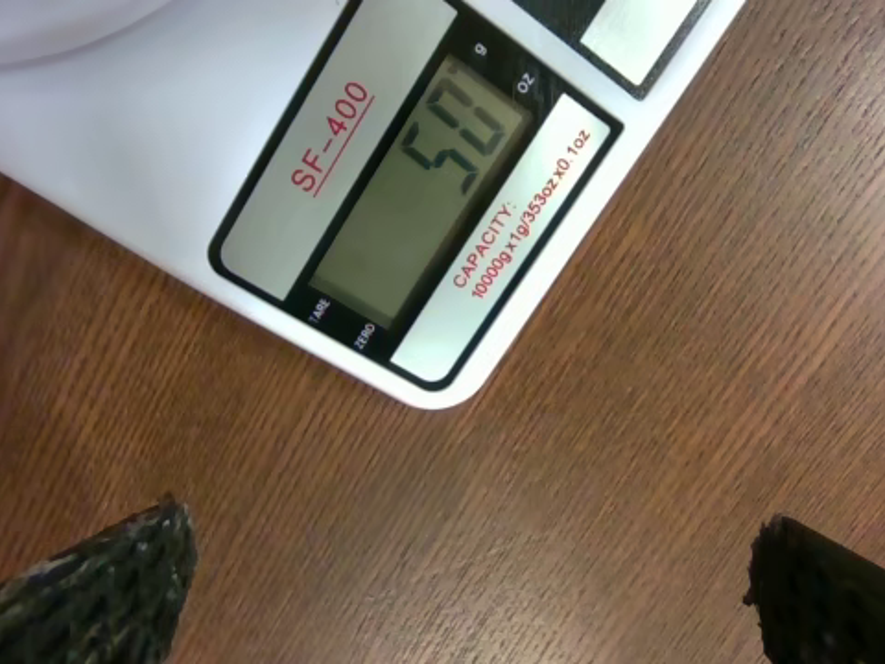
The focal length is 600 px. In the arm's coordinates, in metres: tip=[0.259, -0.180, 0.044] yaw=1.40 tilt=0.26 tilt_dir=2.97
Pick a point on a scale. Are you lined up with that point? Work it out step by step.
Scale: at (113, 128)
Where the gripper would land: (481, 425)
Offset right in the image ≈ -0.068 m
Offset up in the image ≈ 0.066 m
Image right, in the arm's axes = (cos(yaw), sin(yaw)) = (cos(1.40), sin(1.40)) = (0.170, 0.985)
Image up, in the arm's axes = (-sin(yaw), cos(yaw)) = (-0.985, 0.170)
Move = offset right × image right + offset up × image up = -0.068 × (0.170, 0.985) + 0.066 × (-0.985, 0.170) = (-0.077, -0.056) m
New position = tip + move = (0.259, -0.180) + (-0.077, -0.056) = (0.182, -0.236) m
Length of the move = √((-0.077)² + (-0.056)²) = 0.095 m
Lined up (within 0.02 m)? 0.095 ≥ 0.02, so no
